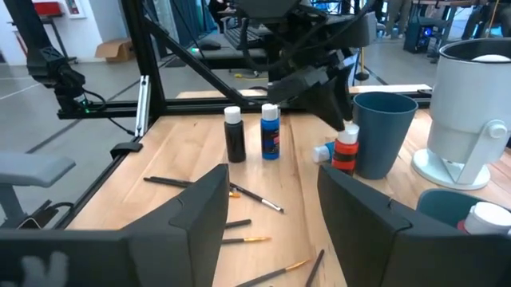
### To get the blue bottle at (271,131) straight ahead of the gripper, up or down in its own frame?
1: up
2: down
2

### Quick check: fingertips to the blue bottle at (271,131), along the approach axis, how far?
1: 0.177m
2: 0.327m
2

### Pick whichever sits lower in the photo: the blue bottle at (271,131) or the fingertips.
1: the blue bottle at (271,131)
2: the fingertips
2

